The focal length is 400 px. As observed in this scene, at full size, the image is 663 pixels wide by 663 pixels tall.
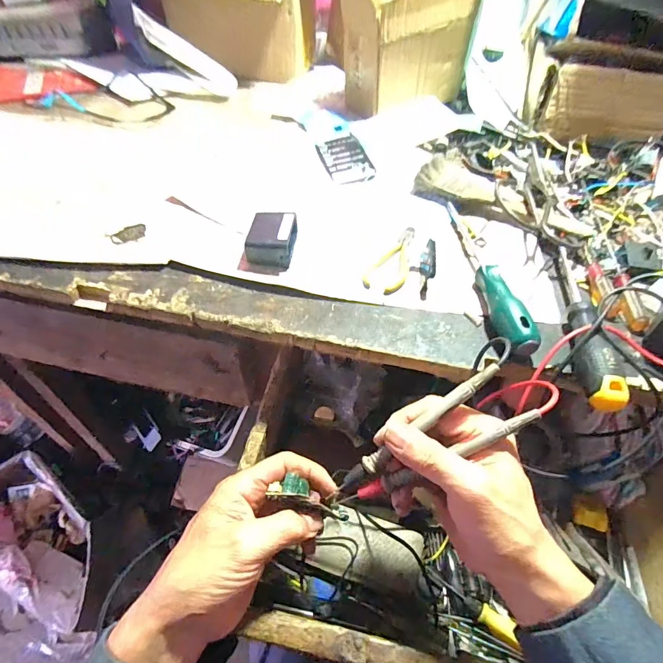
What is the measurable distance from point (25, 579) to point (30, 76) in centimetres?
89.6

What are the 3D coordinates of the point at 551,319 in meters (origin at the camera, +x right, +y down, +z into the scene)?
(0.195, -0.011, 0.357)

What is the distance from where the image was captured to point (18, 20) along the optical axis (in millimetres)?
669

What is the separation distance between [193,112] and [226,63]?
0.110 m

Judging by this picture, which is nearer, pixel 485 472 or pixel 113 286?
pixel 485 472

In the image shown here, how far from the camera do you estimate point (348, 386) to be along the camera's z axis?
43.2 centimetres

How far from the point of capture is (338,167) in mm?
495

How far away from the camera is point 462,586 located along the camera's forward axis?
37.8 centimetres

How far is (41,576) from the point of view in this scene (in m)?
0.811

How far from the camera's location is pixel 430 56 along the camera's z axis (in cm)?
52.6

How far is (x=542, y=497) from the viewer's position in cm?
42.5

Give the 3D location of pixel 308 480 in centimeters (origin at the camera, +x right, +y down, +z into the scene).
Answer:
(-1.7, 10.9, 29.7)

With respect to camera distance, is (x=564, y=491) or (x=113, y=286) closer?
(x=113, y=286)

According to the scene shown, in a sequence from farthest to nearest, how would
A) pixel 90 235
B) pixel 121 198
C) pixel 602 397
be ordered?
1. pixel 121 198
2. pixel 90 235
3. pixel 602 397

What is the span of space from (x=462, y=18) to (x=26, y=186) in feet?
1.839

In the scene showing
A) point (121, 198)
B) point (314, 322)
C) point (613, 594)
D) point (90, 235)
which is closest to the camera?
point (613, 594)

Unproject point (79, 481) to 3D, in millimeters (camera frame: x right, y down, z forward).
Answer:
(-585, 348, 938)

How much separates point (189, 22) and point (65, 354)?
0.502m

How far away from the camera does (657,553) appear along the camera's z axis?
362 mm

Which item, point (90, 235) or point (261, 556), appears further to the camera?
point (90, 235)

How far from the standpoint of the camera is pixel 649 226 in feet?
1.383

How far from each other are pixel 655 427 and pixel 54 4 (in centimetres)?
99.4

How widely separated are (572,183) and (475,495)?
406 millimetres
